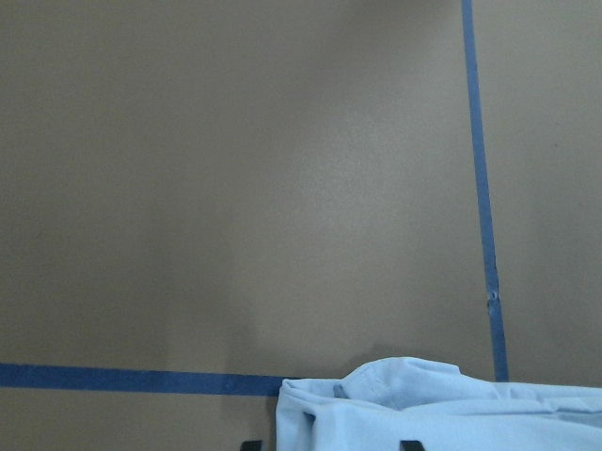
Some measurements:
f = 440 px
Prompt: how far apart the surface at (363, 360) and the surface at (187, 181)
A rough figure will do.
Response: 141 millimeters.

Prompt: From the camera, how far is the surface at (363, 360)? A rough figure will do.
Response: 246 millimeters.

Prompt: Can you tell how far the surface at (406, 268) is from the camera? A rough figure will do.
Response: 272 millimeters.

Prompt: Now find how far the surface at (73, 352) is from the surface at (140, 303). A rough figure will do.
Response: 37 millimeters.

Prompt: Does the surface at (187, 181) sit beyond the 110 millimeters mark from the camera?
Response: Yes.

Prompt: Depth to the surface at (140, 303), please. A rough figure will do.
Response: 220 millimeters.

